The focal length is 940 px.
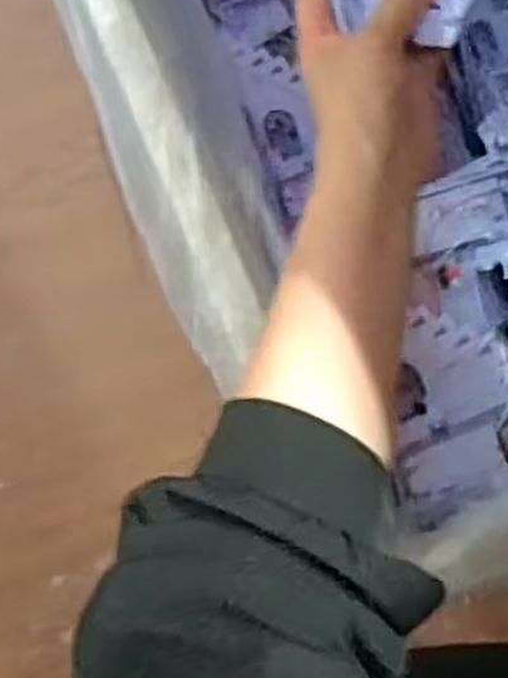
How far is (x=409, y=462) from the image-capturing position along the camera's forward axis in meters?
0.56

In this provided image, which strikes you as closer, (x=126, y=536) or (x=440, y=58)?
(x=126, y=536)

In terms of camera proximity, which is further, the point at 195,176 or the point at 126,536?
the point at 195,176

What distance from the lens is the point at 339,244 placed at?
1.339 ft

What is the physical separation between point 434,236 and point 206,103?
0.498 ft

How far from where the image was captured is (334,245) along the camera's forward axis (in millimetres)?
408

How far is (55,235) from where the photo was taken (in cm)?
92.3

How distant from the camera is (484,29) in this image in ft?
2.56

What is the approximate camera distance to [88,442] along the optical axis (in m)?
0.93

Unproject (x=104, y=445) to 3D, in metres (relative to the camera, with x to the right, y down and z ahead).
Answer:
(-0.138, 0.099, 0.927)

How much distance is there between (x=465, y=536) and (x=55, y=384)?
529mm

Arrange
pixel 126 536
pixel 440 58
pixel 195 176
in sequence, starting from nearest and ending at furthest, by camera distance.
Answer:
pixel 126 536
pixel 195 176
pixel 440 58

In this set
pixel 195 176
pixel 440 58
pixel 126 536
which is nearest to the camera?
pixel 126 536

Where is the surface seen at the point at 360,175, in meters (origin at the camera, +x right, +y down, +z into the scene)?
(0.048, -0.074, 0.417)

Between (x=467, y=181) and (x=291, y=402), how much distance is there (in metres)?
0.22

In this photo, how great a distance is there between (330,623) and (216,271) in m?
0.21

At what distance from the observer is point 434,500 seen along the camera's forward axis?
1.792 ft

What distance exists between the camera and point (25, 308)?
93.7cm

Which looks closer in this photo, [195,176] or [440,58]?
[195,176]

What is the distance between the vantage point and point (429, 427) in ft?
1.85

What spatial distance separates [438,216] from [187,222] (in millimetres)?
148

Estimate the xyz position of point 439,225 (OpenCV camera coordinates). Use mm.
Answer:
(109, -66, 536)
